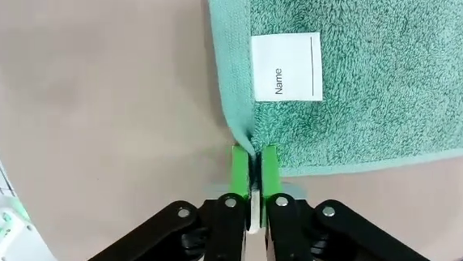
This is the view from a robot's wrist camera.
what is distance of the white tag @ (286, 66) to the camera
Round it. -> 14 cm from the camera.
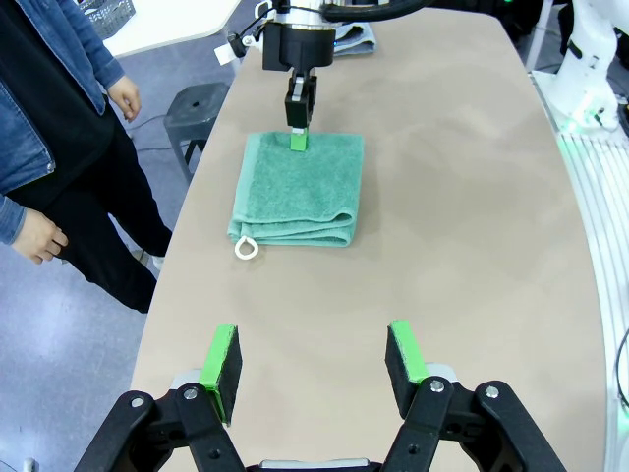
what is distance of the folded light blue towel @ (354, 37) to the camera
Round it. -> 63 cm from the camera.
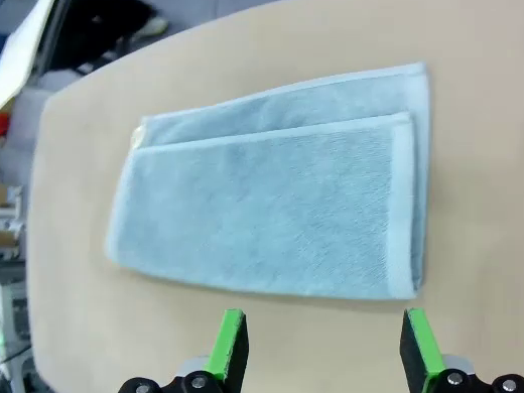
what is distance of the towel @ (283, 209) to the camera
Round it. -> 32 cm from the camera.
